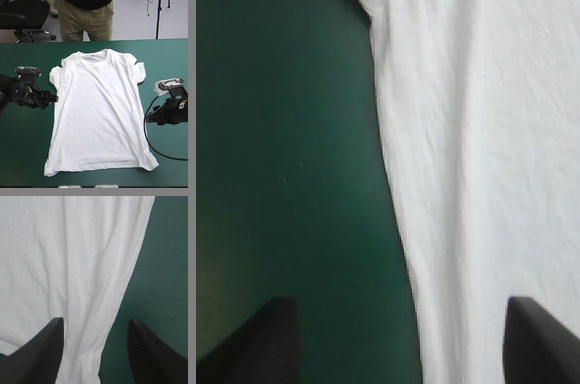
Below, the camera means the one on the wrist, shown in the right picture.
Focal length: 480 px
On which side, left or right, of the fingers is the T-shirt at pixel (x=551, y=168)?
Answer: Right.
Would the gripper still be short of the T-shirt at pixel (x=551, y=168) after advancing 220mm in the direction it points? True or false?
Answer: false
